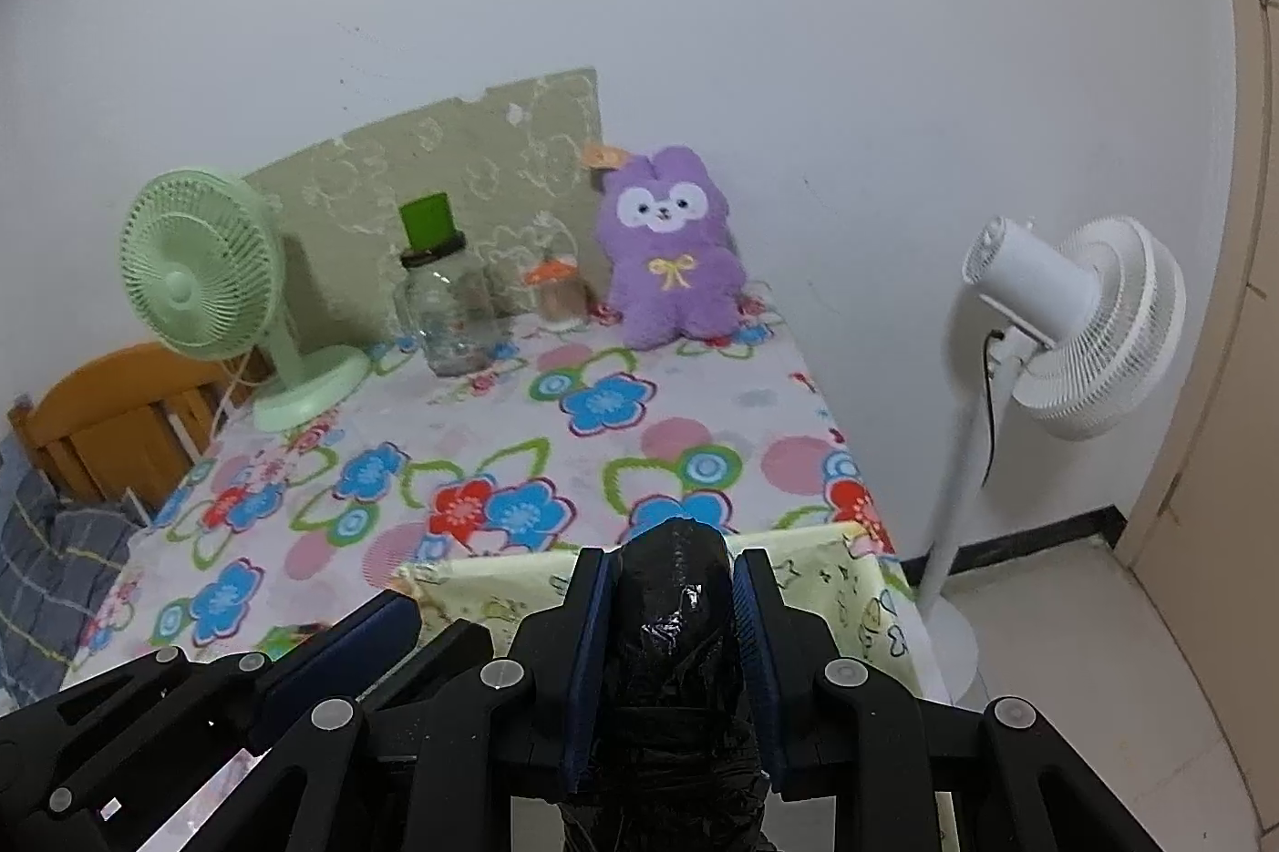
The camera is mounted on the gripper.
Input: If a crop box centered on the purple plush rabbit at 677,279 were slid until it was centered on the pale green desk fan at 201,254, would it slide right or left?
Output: left
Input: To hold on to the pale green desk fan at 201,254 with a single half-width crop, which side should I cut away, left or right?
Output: right
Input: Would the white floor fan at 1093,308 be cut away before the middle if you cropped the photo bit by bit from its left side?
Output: no
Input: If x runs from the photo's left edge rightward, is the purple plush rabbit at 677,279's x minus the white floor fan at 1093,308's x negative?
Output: yes
